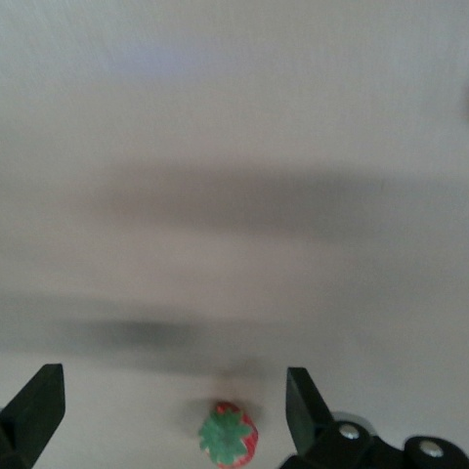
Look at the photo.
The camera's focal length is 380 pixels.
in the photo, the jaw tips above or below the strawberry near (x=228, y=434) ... above
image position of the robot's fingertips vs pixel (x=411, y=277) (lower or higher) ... lower
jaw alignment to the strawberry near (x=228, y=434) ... 2.4 cm right, then 5.2 cm down
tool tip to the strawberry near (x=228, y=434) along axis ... 3.4 cm
